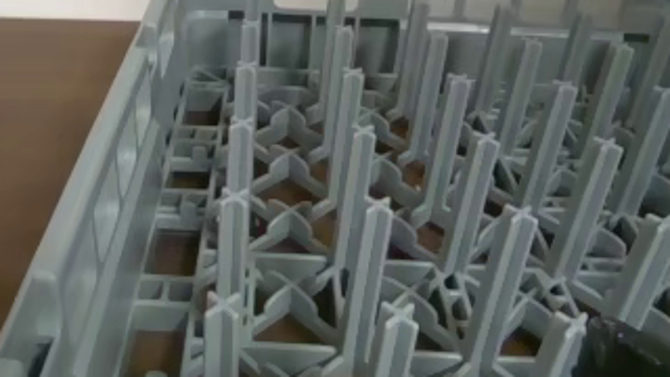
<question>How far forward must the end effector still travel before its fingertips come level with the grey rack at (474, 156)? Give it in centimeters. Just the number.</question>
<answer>18.9</answer>
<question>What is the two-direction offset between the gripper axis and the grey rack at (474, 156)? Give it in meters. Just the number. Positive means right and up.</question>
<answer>(+0.096, -0.074)</answer>
